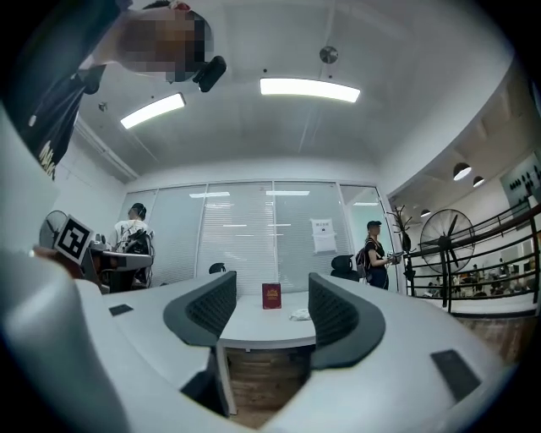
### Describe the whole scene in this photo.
This is a fisheye view of a bright office with white desks and glass partitions with blinds behind them. One person leans in close at the upper left, another is at a desk on the left, and a third stands on the right near a large fan and a railing. Two dark gripper jaws reach toward a small dark red booklet-like item standing on a white table.

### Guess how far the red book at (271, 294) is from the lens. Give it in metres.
approximately 1.01 meters

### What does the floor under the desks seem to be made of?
It seems to be made of wood or wood-look planks.

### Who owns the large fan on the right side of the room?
The photo can't show who owns the fan, so I can't tell.

